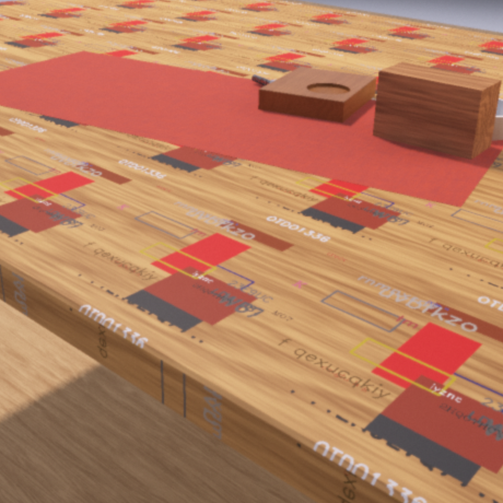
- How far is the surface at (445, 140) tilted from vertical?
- approx. 0°
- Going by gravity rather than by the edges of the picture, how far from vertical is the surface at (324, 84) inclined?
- approx. 82°
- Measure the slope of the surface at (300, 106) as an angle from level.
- approx. 90°
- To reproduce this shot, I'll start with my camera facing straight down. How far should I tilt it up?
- approx. 62°
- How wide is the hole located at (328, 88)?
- approx. 0.044 m
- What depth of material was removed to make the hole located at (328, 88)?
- approx. 0.004 m
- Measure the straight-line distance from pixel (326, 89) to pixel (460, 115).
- approx. 0.173 m
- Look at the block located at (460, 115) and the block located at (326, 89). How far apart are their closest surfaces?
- approx. 0.040 m
